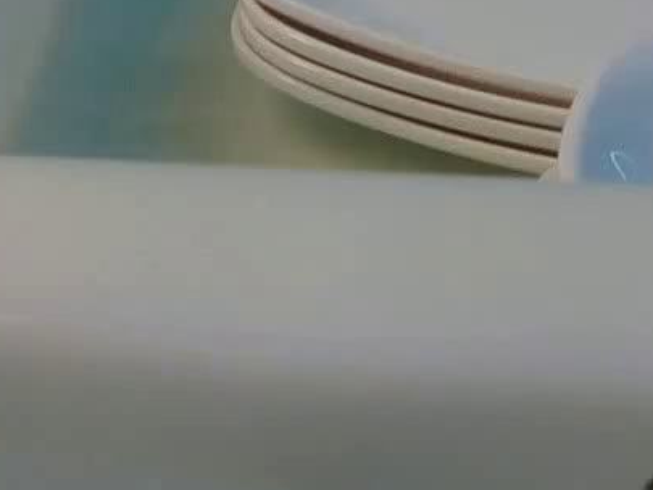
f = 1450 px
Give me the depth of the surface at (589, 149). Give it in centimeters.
26.2 centimeters
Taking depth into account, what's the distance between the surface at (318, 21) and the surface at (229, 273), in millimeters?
240 millimeters
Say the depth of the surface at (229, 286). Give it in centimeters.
13.3 centimeters
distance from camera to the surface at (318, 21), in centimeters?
36.7 centimeters
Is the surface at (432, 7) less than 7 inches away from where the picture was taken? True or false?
false
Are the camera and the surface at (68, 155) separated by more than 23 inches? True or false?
false
